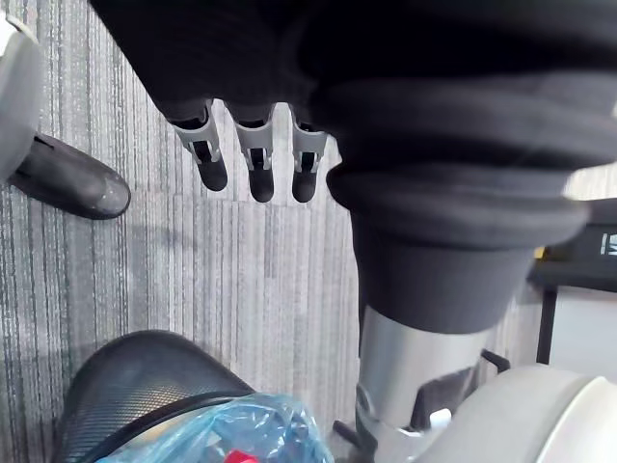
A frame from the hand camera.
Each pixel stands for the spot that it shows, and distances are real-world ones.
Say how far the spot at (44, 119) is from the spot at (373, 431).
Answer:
0.428 m
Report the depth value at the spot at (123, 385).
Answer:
0.233 m
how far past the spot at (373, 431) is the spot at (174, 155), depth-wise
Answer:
0.301 m
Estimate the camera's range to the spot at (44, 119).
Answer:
0.312 m
